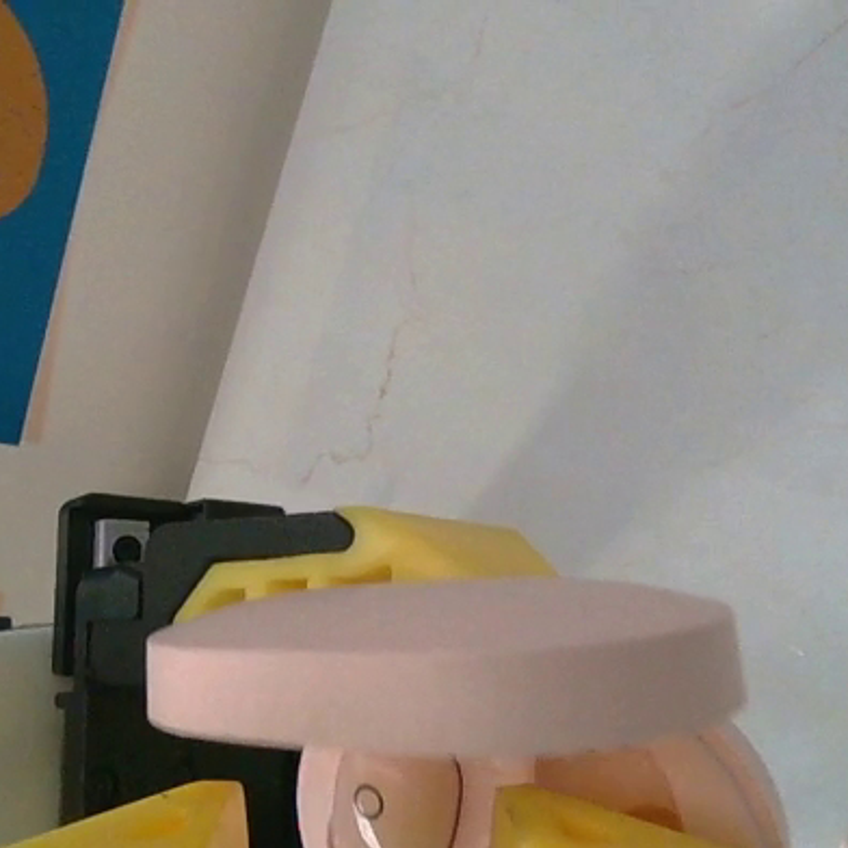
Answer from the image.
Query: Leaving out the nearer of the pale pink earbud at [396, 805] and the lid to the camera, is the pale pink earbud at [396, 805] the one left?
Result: yes
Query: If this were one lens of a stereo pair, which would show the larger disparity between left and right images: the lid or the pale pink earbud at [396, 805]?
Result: the lid
